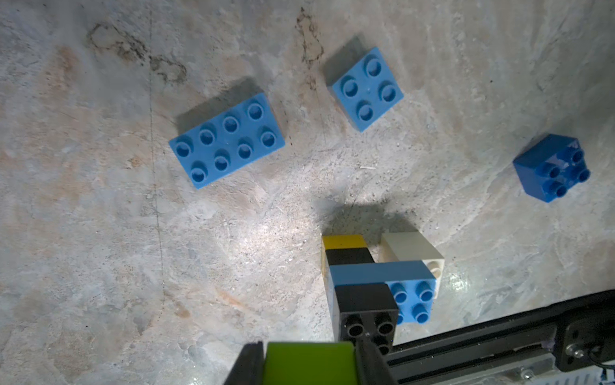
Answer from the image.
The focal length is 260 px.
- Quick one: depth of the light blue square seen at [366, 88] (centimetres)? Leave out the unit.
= 15.7
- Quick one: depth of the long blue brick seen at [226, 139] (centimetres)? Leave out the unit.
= 16.2
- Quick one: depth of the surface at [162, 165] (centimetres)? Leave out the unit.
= 18.3
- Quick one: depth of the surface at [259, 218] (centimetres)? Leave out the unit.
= 20.0
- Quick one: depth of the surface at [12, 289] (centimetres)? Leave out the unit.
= 20.3
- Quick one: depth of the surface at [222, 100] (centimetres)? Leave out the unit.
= 17.3
